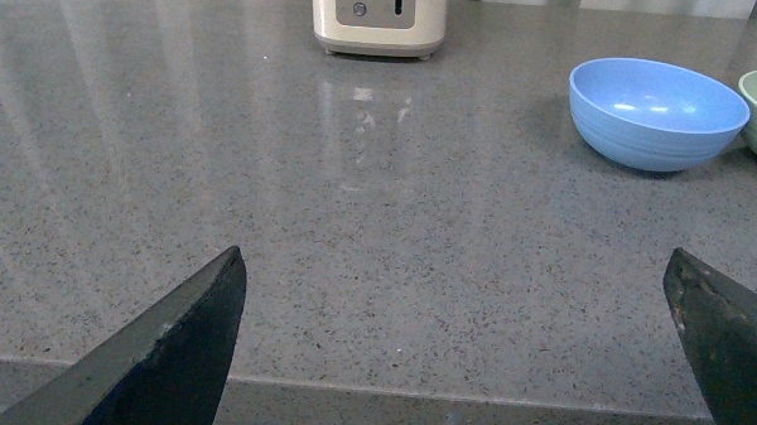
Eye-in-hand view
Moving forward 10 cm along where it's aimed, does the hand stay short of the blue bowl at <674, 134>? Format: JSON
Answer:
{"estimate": true}
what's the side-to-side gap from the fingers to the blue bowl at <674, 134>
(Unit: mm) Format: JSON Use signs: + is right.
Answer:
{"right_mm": 182}
